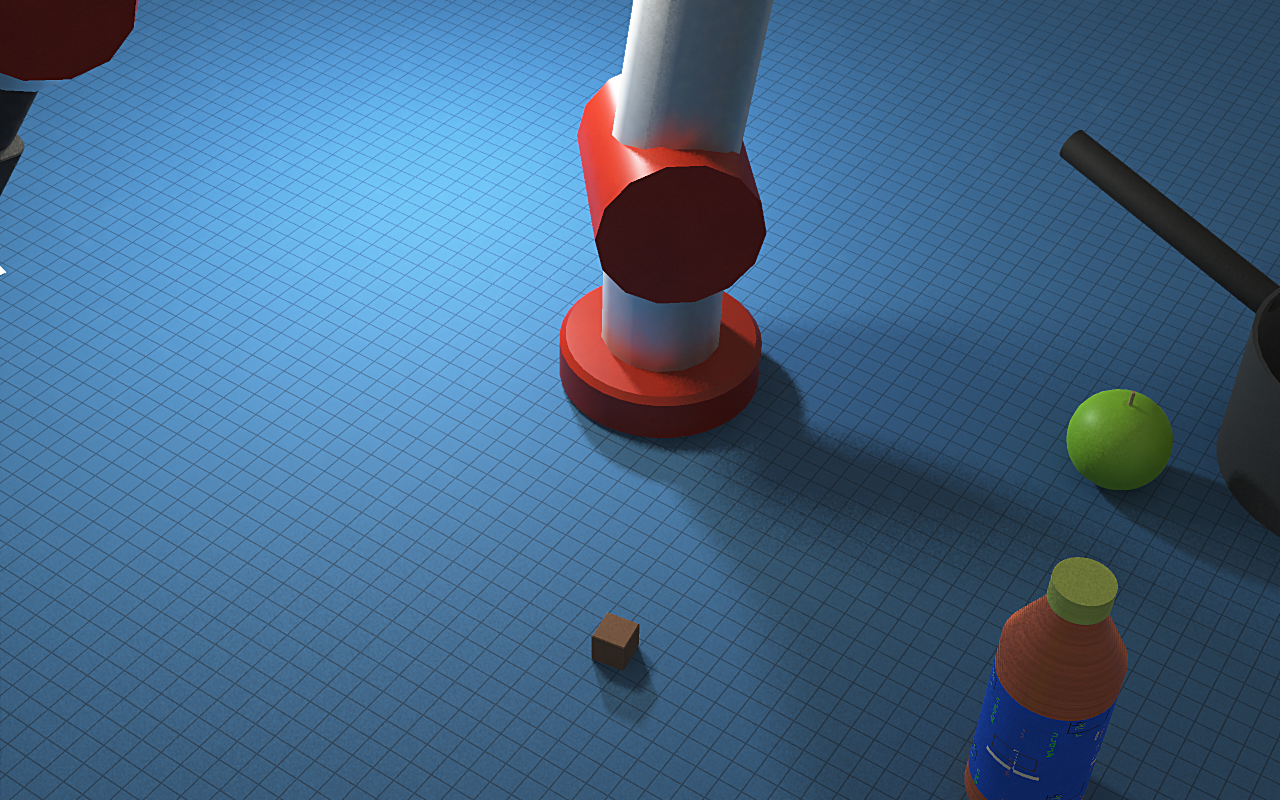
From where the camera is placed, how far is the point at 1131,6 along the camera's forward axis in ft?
4.97

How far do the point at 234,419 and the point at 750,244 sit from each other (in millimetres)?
346

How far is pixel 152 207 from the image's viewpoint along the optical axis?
1252mm

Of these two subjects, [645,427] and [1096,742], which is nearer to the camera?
[1096,742]

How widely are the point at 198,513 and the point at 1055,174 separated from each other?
0.69 m

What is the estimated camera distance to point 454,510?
1.04 metres

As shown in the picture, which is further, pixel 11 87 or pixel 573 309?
pixel 573 309

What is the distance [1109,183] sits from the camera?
111.9 centimetres

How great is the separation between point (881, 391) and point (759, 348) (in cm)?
8.8

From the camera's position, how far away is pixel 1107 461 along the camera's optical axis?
3.390ft

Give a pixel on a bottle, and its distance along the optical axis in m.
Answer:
(1050,691), 0.806 m

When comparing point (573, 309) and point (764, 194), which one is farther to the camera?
point (764, 194)

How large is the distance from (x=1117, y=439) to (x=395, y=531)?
1.416ft

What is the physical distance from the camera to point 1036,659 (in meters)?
0.81

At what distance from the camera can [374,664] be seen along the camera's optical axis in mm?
948

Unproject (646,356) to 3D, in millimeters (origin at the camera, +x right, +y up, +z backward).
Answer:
(4, 27, -1076)

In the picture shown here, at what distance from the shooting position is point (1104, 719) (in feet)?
2.71

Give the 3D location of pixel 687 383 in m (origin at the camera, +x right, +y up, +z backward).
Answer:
(0.030, 0.010, -1.075)
